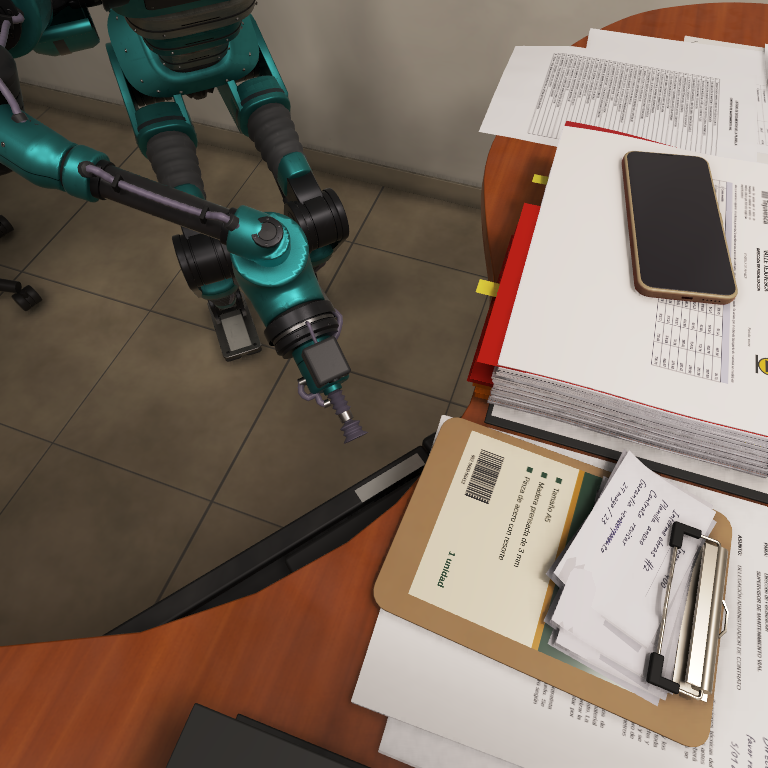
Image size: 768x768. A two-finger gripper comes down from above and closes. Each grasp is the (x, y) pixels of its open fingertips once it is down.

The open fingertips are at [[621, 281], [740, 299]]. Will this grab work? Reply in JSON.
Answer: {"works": false, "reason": "off_balance"}

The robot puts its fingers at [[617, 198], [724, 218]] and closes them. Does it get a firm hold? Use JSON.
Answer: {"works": true}

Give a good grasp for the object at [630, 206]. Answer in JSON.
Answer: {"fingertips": [[618, 219], [727, 229]]}

